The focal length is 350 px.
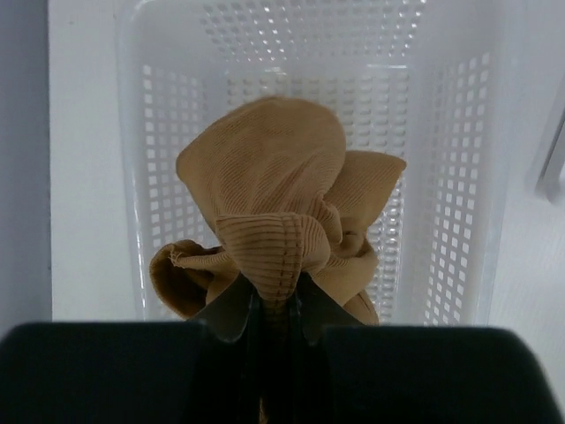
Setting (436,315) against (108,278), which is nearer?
(436,315)

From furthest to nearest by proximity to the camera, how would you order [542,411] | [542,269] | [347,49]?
1. [542,269]
2. [347,49]
3. [542,411]

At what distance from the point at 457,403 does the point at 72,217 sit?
0.453 m

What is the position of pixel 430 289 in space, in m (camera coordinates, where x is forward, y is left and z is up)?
(0.304, -0.130, -0.066)

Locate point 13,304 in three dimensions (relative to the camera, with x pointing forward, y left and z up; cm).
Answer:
(43.4, 34.5, -11.4)

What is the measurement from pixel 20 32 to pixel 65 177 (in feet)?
0.533

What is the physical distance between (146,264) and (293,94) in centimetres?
20.0

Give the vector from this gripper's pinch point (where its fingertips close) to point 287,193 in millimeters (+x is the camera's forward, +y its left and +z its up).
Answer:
(2, -3, 29)

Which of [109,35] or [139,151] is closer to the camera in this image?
[139,151]

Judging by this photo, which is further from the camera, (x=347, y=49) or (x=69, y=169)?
(x=69, y=169)

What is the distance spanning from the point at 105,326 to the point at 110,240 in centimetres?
40.5

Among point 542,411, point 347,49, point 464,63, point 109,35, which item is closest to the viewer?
point 542,411

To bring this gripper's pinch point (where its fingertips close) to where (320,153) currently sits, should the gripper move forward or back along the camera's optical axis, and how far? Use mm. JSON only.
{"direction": "forward", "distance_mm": 19}

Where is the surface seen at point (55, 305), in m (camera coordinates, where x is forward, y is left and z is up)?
(0.430, 0.289, -0.114)

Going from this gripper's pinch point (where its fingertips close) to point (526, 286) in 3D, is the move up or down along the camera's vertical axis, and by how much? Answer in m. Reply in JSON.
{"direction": "down", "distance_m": 0.049}

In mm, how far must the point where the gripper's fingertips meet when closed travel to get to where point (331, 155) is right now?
59

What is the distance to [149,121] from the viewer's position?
268mm

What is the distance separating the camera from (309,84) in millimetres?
318

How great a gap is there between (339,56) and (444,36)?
0.284 ft

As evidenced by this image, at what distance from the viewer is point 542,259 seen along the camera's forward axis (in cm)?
31.6

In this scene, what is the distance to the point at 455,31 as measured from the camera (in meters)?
0.235

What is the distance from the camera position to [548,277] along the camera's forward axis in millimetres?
318

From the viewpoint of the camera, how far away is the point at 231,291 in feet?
0.318

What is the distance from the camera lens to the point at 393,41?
0.274 metres

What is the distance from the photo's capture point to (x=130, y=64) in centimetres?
24.7

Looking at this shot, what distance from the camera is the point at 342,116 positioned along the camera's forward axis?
319mm

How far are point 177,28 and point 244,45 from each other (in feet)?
0.197
